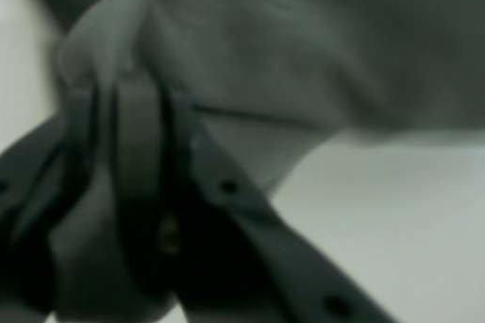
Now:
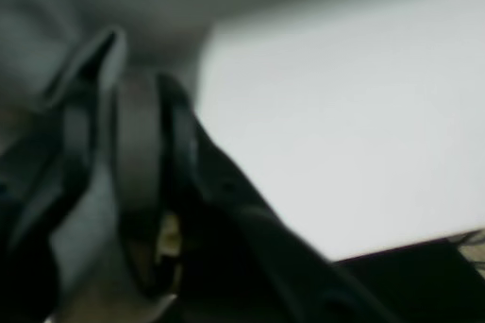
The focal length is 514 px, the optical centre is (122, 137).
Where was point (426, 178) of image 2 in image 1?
out of view
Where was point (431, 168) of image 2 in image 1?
out of view
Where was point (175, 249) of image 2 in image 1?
on the gripper
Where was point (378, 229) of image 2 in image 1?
out of view
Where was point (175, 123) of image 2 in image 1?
on the gripper
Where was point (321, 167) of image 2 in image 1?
out of view
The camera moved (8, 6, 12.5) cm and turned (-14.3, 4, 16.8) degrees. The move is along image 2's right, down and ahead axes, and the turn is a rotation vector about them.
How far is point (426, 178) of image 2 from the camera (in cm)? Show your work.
Match in image 1: out of view, so can't triangulate
Estimated depth ~ 16.2 cm
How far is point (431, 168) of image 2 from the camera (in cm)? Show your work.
Match in image 1: out of view, so can't triangulate
Estimated depth ~ 16.1 cm
